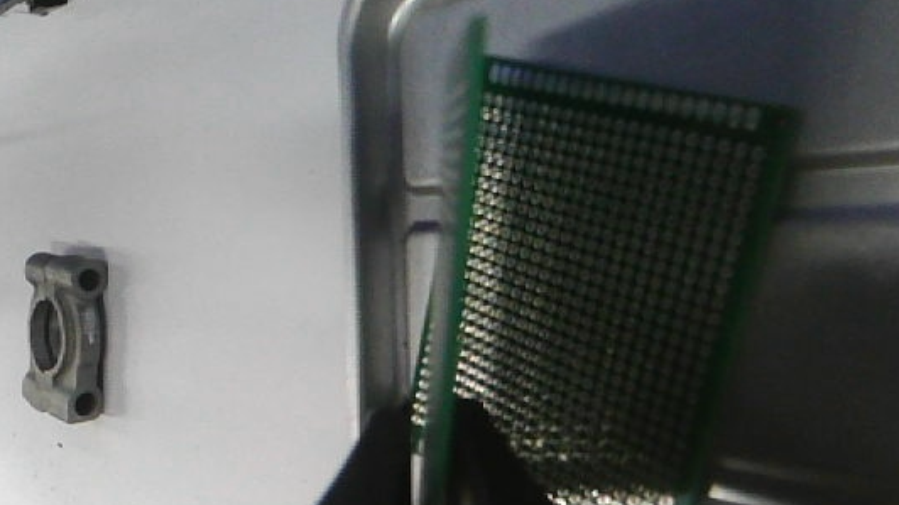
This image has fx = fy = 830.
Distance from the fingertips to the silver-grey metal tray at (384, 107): eighty-four millimetres.
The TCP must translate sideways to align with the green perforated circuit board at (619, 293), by thirty-two millimetres to the right.
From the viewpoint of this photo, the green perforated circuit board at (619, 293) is one hundred thirty-nine millimetres away.
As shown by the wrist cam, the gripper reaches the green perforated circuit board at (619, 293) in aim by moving up.
